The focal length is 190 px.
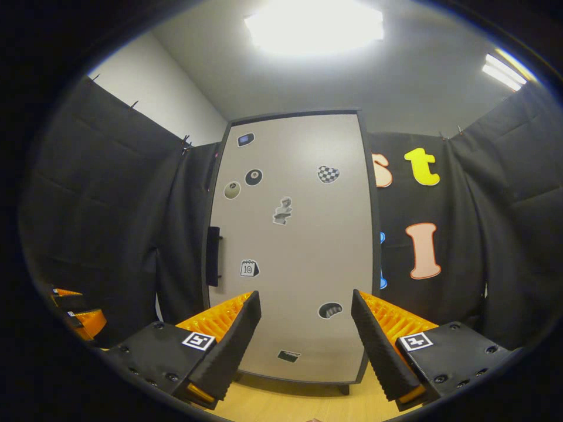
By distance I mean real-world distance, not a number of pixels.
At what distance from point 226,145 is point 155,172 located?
912 mm

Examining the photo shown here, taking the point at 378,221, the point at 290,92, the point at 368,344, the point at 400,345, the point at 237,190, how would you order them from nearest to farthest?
the point at 400,345 < the point at 368,344 < the point at 378,221 < the point at 237,190 < the point at 290,92

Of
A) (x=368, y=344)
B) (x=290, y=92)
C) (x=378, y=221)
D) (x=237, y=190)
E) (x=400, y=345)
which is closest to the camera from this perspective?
(x=400, y=345)

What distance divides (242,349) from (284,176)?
0.350m

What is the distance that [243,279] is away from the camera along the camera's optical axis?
353 mm

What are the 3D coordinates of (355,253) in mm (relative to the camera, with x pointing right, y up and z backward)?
(129, -85, -302)

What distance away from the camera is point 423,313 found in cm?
56.2

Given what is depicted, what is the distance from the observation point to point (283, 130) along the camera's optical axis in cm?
42.3

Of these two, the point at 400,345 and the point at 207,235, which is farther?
the point at 207,235

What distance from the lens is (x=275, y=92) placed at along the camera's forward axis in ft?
6.096

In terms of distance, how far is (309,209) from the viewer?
0.350m

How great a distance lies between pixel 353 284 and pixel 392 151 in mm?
877

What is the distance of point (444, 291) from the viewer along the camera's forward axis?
0.520m

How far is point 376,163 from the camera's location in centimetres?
84.8

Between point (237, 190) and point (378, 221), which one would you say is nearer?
point (378, 221)

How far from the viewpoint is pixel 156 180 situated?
1030 mm

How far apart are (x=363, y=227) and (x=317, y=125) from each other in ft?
0.941

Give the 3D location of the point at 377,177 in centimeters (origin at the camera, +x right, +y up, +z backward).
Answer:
(46.8, 19.4, -82.4)

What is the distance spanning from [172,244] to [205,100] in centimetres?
208.0

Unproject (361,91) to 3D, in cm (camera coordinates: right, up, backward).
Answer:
(85.2, 158.1, -159.5)

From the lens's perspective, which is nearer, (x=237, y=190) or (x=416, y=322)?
(x=416, y=322)

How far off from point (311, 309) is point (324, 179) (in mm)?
285

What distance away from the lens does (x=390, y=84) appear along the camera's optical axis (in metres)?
1.324
